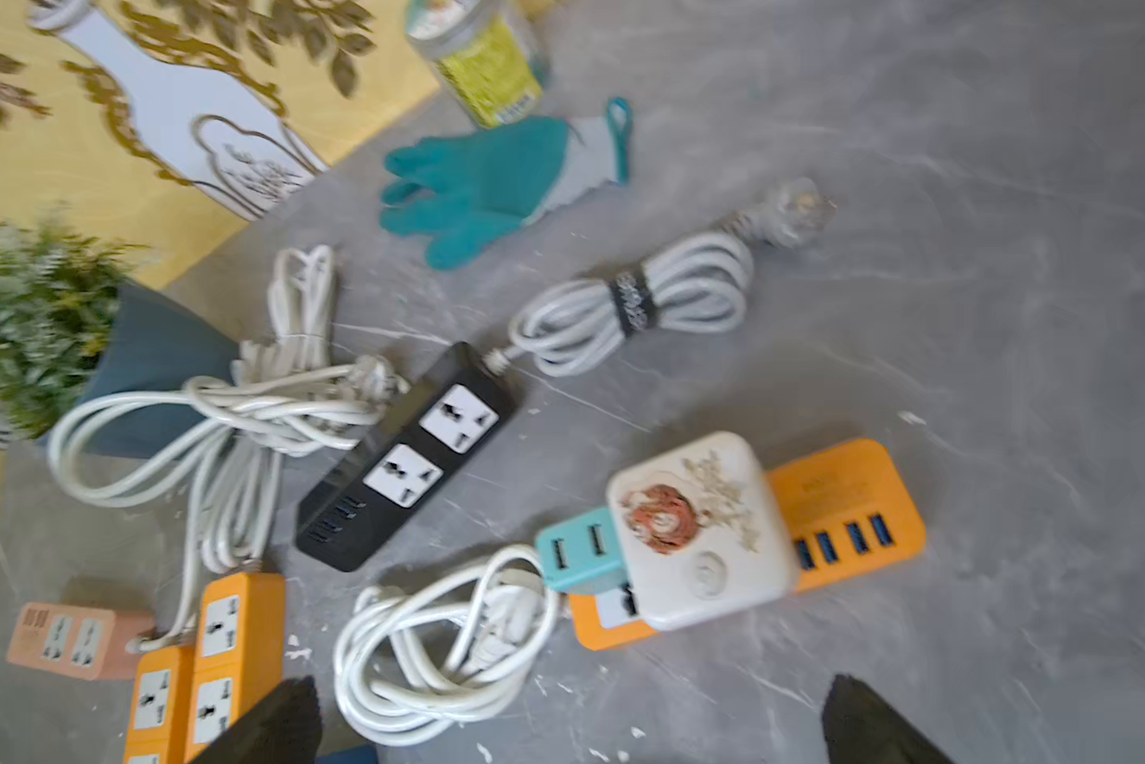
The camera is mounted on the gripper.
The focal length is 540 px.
### Depth of the teal charger plug seen at (578, 554) from the viewer?
(A) 4.8 inches
(B) 9.1 inches
(C) 17.5 inches
B

### Tell me if the white cube plug seen at (697, 531) would slide into a 1 inch opening without touching the sides.
(A) Yes
(B) No
B

### What's the straight distance from the orange socket strip seen at (848, 515) over to the white cube plug seen at (697, 531)?
(A) 2.9 inches
(B) 5.4 inches
A

### what depth is the orange socket strip seen at (848, 515) at
(A) 18.3 inches
(B) 8.9 inches
B

### camera to the white cube plug seen at (697, 531) distance pls
(A) 14.3 inches
(B) 7.9 inches
B

